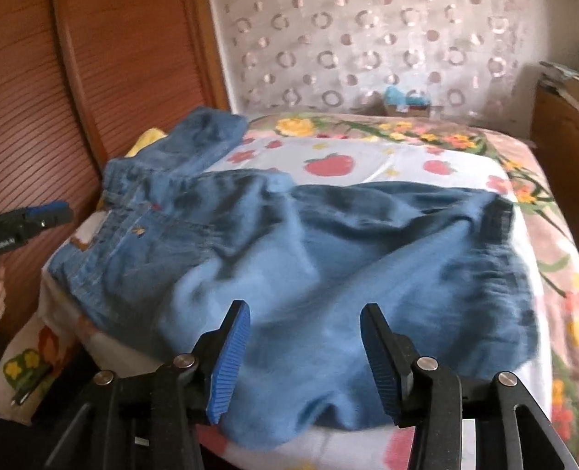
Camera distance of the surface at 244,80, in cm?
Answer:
209.0 centimeters
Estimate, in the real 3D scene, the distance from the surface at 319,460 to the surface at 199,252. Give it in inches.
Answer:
7.7 inches
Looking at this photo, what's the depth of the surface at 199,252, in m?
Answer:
0.250 meters
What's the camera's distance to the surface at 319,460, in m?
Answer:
0.138 meters
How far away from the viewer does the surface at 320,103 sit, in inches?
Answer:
79.8 inches
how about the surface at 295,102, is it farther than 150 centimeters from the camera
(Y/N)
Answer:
Y
